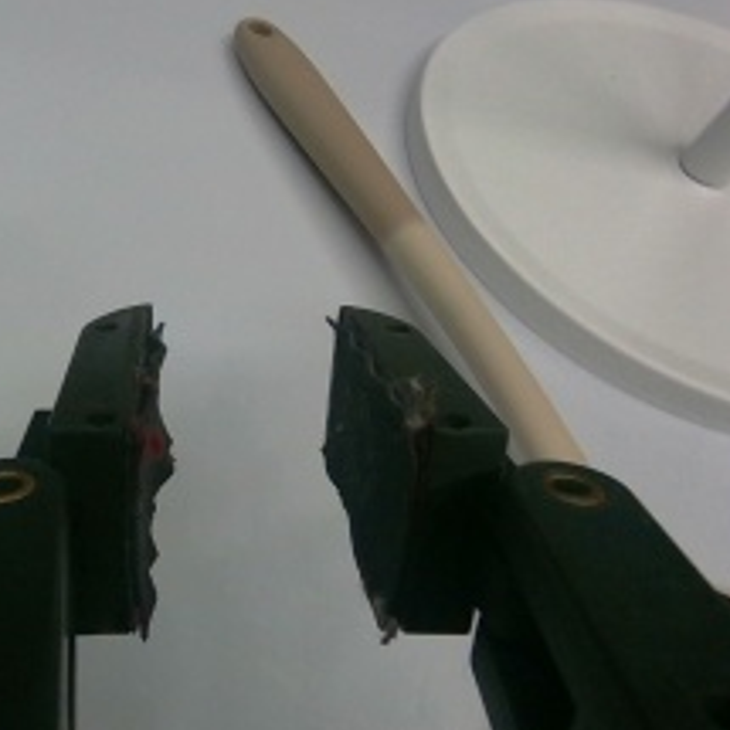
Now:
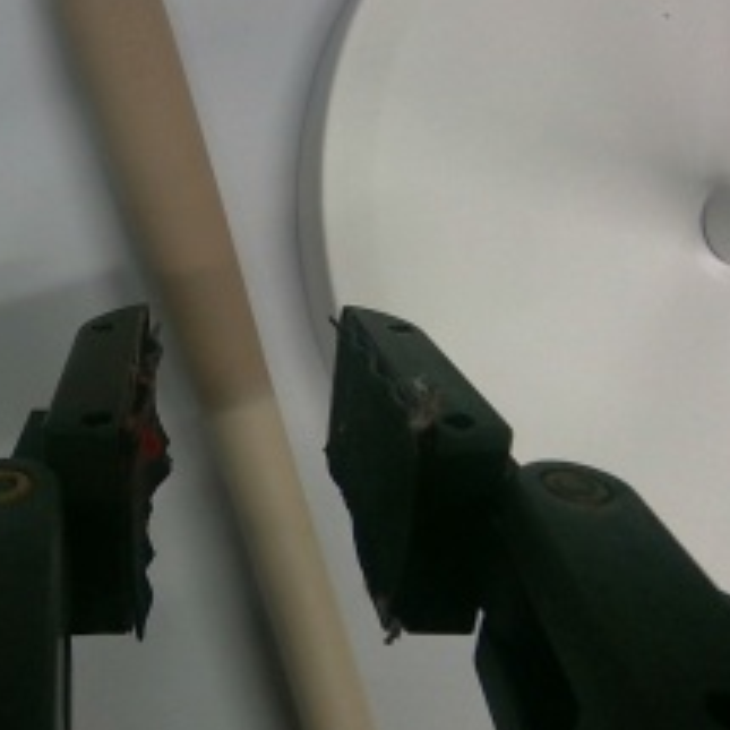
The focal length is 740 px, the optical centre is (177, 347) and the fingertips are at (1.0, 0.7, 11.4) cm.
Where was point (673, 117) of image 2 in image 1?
[634, 115]
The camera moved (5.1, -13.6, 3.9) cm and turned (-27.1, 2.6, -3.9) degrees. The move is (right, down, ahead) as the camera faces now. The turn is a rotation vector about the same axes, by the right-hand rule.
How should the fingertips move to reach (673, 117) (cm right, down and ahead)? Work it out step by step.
Same point in image 1: (634, 115)
Lens distortion: small
Corrected for the turn = (634, 115) rotated by (27.1, -2.6, 3.9) degrees = (754, -315)
Disparity in y = -315 - 117 = -432 px
Pixels from centre = -315 - 347 = -662 px
Depth = (focal length * move down - pixels from centre * move ahead) / disparity = (740 * (-13.6) - (-662) * 3.9) / (-432) = (-10064 - (-2581.8)) / (-432) = -7482.2 / (-432) = 17.3 cm
Right of the camera ≈ 11.7 cm
Down from the camera ≈ -5.5 cm
From the fingertips = (right, down, depth) - fingertips = (11.7, -5.5, 17.3) - (1.0, 0.7, 11.4) = (10.7, -6.2, 5.9) cm
Would closing now pinch that exact spot? no
